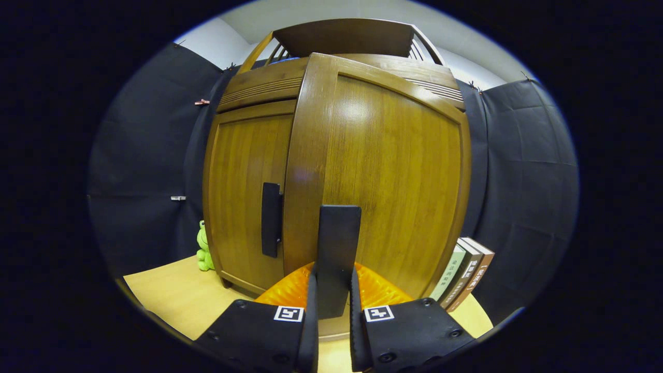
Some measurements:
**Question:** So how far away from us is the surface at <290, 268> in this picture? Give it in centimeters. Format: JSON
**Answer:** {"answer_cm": 14.4}

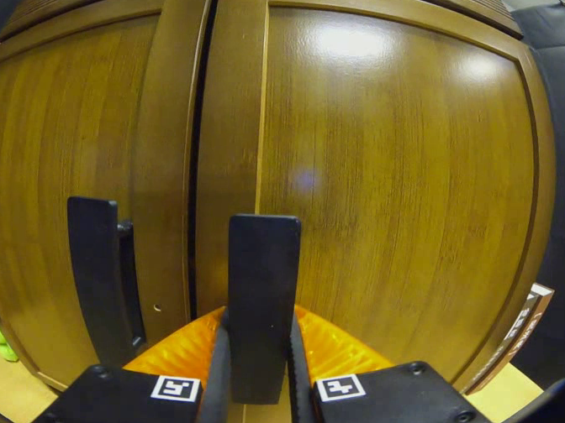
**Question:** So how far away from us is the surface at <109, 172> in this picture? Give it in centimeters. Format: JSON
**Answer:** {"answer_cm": 13.4}

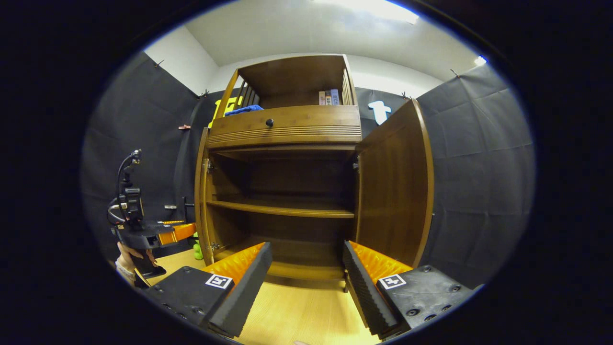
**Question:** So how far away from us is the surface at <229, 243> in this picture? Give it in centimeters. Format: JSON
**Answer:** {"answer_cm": 61.9}

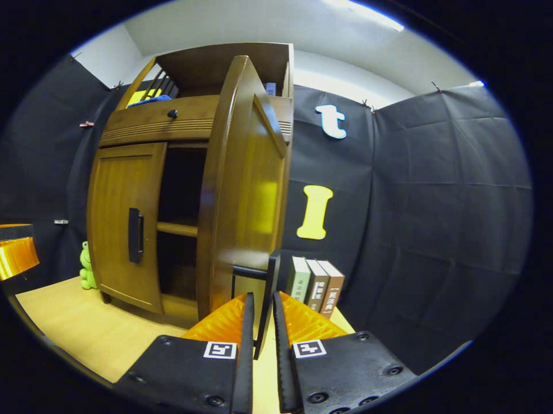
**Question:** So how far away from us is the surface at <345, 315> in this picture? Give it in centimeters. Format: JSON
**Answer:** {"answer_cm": 92.3}

